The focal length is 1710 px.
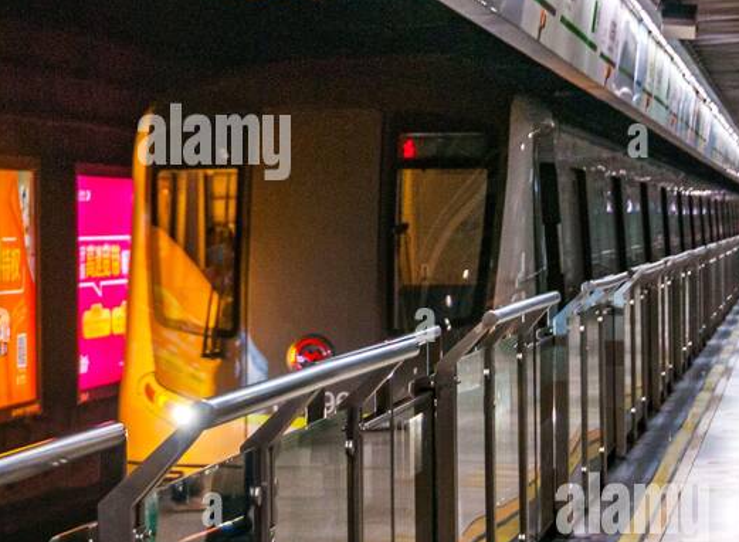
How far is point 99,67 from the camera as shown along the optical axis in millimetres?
11425

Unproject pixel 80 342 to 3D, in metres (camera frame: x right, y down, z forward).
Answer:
(-1.85, 0.46, 10.81)

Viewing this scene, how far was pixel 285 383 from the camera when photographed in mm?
4066

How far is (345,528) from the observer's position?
178 inches

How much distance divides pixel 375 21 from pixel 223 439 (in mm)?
8445

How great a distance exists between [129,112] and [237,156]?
8.12 feet

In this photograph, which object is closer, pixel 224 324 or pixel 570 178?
pixel 224 324

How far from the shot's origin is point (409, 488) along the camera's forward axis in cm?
545

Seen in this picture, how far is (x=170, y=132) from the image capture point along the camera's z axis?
375 inches

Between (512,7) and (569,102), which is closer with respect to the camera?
(512,7)

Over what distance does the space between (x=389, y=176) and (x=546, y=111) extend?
172 centimetres

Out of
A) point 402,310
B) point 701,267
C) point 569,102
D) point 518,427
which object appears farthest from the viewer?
point 701,267

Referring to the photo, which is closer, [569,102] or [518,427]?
[518,427]

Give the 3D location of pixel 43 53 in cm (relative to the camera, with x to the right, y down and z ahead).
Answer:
(-205, -137, 1058)

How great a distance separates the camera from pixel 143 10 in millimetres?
11431

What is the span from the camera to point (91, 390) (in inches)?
434

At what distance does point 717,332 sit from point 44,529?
49.1 ft

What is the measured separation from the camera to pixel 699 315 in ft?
61.8

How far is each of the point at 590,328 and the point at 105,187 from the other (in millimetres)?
3602

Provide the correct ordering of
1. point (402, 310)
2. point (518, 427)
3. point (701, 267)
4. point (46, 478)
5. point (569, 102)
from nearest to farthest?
point (518, 427)
point (402, 310)
point (46, 478)
point (569, 102)
point (701, 267)

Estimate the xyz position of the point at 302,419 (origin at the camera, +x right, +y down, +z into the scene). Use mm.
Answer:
(-165, 364, 4218)

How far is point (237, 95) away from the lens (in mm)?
9638

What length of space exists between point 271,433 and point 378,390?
1.17m
